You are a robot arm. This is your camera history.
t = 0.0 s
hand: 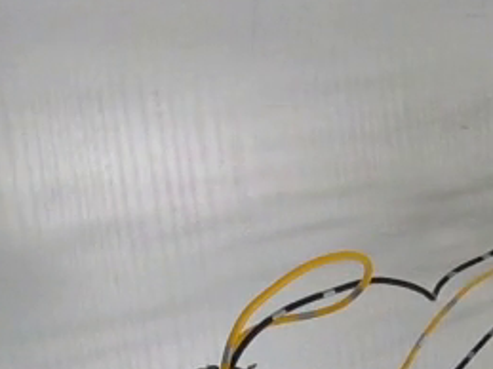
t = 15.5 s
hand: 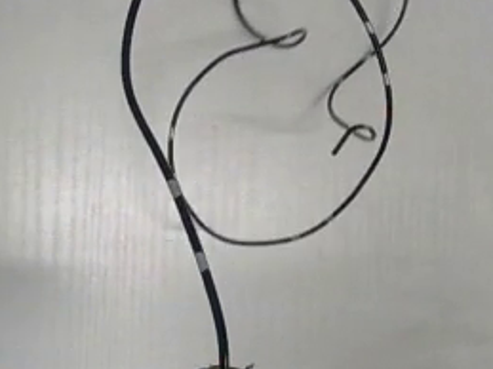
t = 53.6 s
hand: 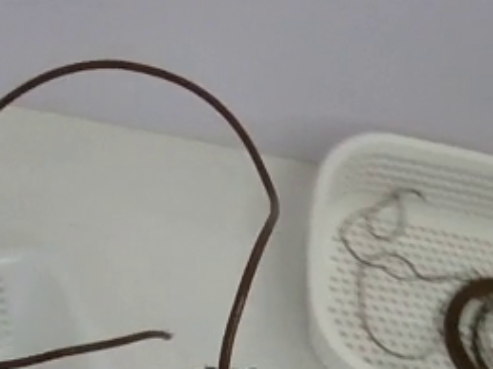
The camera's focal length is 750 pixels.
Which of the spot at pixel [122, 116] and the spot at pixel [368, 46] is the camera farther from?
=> The spot at pixel [122, 116].
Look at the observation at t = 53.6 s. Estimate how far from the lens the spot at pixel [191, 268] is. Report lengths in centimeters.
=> 67cm.
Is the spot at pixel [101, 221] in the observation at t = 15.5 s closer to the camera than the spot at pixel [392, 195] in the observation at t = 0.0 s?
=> Yes.
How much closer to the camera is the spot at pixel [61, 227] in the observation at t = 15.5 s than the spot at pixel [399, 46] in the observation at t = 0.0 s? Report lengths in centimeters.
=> 6cm.
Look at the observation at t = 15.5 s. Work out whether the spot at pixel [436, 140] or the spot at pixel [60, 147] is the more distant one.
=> The spot at pixel [436, 140].
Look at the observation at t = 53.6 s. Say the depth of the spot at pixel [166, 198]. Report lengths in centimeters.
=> 71cm.
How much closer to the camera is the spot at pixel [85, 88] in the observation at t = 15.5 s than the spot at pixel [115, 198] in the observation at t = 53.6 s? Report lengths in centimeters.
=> 46cm.
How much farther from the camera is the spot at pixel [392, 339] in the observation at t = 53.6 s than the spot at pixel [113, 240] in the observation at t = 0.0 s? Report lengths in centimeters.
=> 43cm.
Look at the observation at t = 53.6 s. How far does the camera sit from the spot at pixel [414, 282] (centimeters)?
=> 71cm.
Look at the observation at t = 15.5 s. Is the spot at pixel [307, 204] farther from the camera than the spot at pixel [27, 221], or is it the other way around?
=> The spot at pixel [307, 204].
